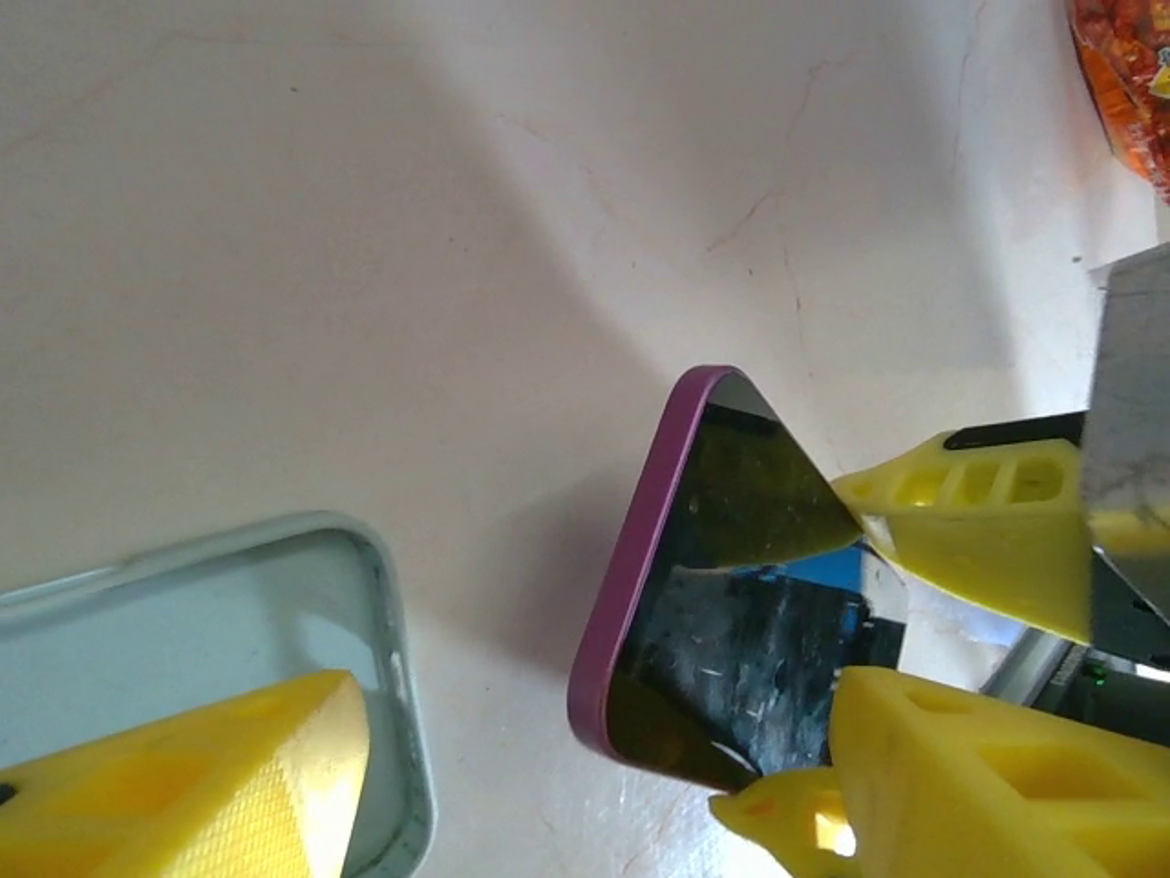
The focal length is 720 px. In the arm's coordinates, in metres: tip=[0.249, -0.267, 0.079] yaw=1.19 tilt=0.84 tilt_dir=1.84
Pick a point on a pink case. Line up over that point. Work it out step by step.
Pink case: at (655, 489)
Where the gripper would land: (389, 624)
Gap right in the image ≈ 0.026 m
Gap up in the image ≈ 0.027 m
Image right, in the arm's axes = (cos(yaw), sin(yaw)) = (cos(1.19), sin(1.19)) = (0.372, 0.928)
Image up, in the arm's axes = (-sin(yaw), cos(yaw)) = (-0.928, 0.372)
Move = gap right · image right + gap up · image up = 0.026 · (0.372, 0.928) + 0.027 · (-0.928, 0.372) = (-0.015, 0.034) m
New position = tip + move = (0.249, -0.267) + (-0.015, 0.034) = (0.234, -0.233) m
Distance to move = √((-0.015)² + 0.034²) = 0.037 m
Already lined up (within 0.02 m)? 0.037 ≥ 0.02, so no
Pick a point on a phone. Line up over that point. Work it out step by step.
Phone: at (717, 644)
Where the gripper would land: (389, 624)
Gap right in the image ≈ 0.043 m
Gap up in the image ≈ -0.002 m
Image right, in the arm's axes = (cos(yaw), sin(yaw)) = (cos(1.19), sin(1.19)) = (0.372, 0.928)
Image up, in the arm's axes = (-sin(yaw), cos(yaw)) = (-0.928, 0.372)
Move = gap right · image right + gap up · image up = 0.043 · (0.372, 0.928) + (-0.002) · (-0.928, 0.372) = (0.018, 0.039) m
New position = tip + move = (0.249, -0.267) + (0.018, 0.039) = (0.267, -0.228) m
Distance to move = √(0.018² + 0.039²) = 0.043 m
Already lined up (within 0.02 m)? 0.043 ≥ 0.02, so no
